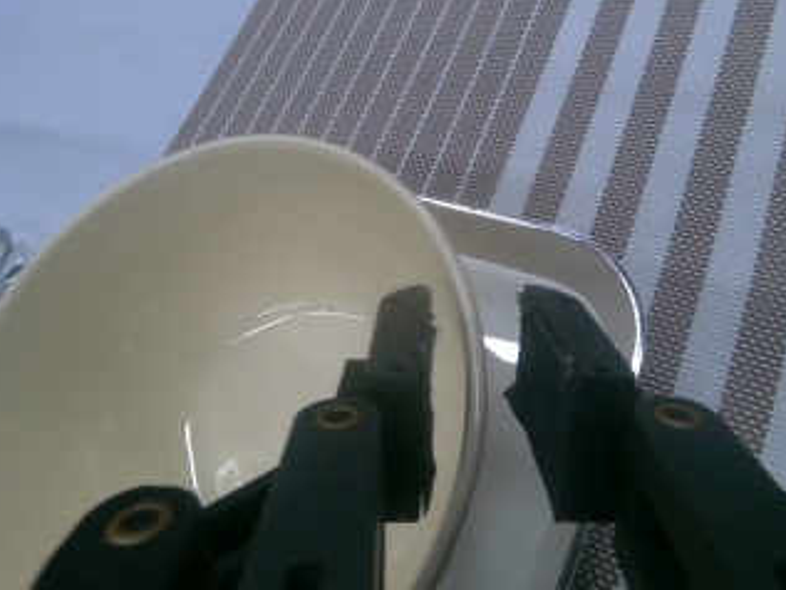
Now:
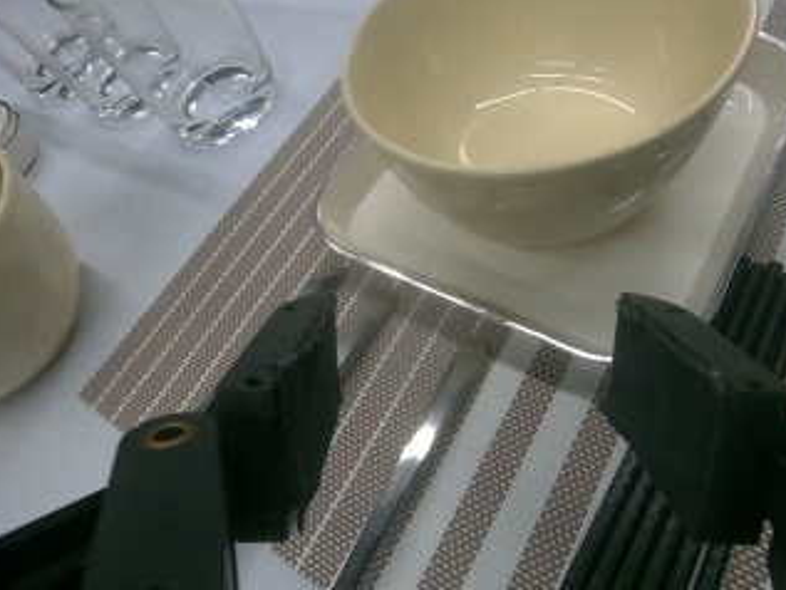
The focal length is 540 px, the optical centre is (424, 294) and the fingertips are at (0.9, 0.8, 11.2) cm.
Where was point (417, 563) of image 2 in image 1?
out of view
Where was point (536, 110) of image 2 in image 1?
[290, 335]
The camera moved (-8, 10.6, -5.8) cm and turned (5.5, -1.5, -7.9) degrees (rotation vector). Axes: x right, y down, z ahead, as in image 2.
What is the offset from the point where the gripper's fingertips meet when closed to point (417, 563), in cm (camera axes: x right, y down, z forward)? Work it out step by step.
In image 1: out of view, so can't triangulate
Estimated depth ≈ 15.9 cm
Right of the camera = (x − centre x) × depth / focal length = (417 − 424) × 15.9 / 540 = -0.2 cm
Down from the camera = (y − centre y) × depth / focal length = (563 − 294) × 15.9 / 540 = 7.9 cm
From the fingertips = (right, down, depth) − fingertips = (-0.2, 7.9, 15.9) − (0.9, 0.8, 11.2) = (-1.1, 7.1, 4.7) cm
Between the fingers? no
